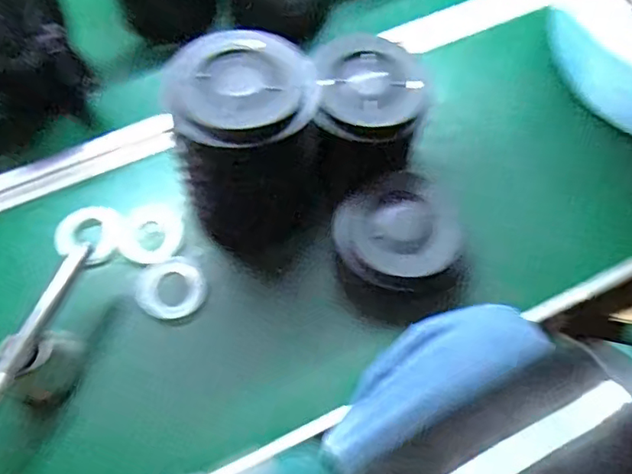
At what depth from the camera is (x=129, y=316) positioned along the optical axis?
537 mm

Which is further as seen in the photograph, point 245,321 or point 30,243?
point 30,243

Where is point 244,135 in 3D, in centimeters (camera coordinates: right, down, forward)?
(-5.6, -7.9, 44.6)

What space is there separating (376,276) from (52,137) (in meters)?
0.414

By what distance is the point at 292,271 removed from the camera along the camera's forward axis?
0.555 m

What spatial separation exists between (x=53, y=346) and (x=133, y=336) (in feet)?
0.243

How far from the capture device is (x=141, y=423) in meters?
0.519

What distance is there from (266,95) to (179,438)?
1.020 feet

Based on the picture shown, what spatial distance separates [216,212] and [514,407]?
37.0 centimetres

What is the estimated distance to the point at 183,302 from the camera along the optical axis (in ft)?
1.790

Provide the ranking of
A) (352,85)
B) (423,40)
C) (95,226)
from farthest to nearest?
1. (423,40)
2. (95,226)
3. (352,85)

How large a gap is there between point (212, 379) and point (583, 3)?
558 millimetres

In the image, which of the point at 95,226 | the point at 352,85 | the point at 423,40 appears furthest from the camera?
the point at 423,40

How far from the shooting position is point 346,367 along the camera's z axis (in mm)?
533

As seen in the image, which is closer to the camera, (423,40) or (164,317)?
(164,317)

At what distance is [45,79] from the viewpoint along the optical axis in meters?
0.614

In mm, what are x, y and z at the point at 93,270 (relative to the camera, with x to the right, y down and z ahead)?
(-213, 32, 548)

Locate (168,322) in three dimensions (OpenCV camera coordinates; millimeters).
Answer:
(-139, 80, 539)

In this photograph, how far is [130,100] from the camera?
671mm

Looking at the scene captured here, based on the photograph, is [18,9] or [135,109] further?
[135,109]

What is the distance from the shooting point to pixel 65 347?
0.491 meters

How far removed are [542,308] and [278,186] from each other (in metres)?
0.278

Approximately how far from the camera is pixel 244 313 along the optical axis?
0.546 metres
